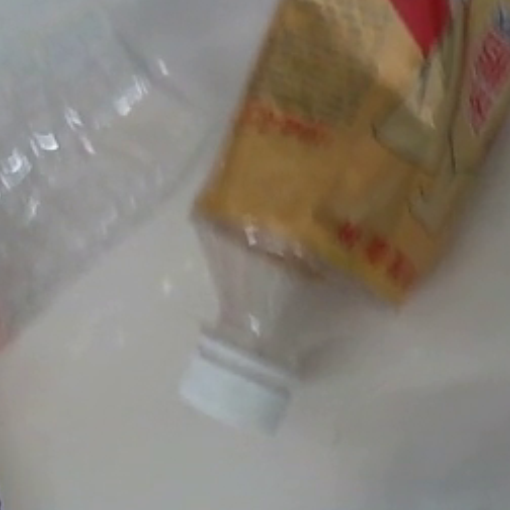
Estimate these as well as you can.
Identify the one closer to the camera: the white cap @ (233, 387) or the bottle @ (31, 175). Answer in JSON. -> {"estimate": "white cap"}
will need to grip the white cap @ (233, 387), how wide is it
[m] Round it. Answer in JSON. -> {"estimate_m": 0.02}
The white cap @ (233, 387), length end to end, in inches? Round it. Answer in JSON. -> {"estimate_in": 1}
